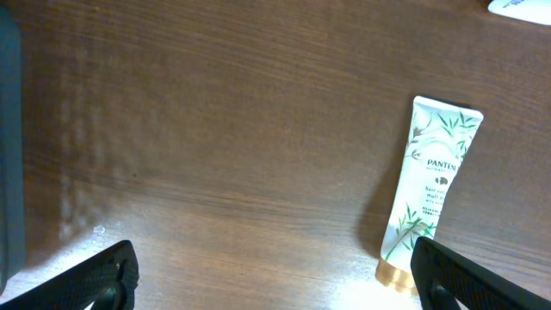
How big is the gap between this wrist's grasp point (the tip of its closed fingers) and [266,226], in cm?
25.3

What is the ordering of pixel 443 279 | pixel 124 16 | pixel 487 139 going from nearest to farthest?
pixel 443 279 → pixel 124 16 → pixel 487 139

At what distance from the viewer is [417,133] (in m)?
0.30

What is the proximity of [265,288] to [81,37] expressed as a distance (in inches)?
14.26

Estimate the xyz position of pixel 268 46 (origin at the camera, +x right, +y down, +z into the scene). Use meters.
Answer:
(-0.009, -0.117, 0.300)

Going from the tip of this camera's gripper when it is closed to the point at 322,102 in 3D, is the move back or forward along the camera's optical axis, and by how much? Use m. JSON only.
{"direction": "forward", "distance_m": 0.217}

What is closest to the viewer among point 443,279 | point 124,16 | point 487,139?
point 443,279

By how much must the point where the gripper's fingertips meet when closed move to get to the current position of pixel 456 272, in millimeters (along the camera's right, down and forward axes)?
(49, -3, -22)

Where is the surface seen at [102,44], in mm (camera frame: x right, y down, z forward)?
(-188, -120, 298)

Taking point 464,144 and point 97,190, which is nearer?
point 464,144

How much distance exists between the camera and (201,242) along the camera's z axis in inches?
13.64

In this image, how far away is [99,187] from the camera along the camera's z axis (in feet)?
1.08

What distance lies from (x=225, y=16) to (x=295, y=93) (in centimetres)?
10.9

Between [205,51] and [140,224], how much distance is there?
220 mm

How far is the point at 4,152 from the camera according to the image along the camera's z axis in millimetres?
298

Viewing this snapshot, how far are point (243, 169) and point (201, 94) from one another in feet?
0.32

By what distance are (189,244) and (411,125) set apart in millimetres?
298

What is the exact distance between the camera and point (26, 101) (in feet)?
1.02

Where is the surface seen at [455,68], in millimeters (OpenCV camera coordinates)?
(196, -96, 305)

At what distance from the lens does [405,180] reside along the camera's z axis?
12.29 inches

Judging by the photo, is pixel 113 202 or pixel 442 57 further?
pixel 113 202

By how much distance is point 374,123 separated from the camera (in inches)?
12.48

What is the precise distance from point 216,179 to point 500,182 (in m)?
0.34

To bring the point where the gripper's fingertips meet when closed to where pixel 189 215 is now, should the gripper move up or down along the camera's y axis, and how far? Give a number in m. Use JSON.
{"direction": "down", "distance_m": 0.039}

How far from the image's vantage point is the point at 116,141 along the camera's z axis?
0.32 metres

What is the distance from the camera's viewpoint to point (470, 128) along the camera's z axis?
0.30 metres
